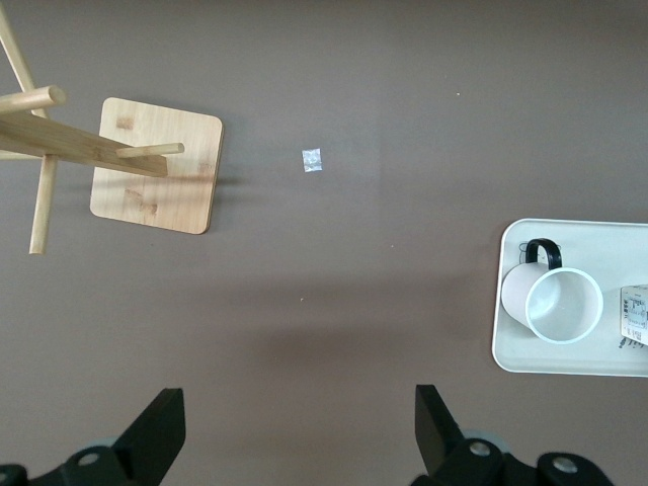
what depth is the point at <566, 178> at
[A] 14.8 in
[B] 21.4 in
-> B
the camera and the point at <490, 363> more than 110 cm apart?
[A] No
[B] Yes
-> A
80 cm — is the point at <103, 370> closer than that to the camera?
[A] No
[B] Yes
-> B
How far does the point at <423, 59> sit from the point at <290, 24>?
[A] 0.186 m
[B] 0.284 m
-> A
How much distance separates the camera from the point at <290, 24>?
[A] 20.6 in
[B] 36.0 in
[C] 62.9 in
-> A
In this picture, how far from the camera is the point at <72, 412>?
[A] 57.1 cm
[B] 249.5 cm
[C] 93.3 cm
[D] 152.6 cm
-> A
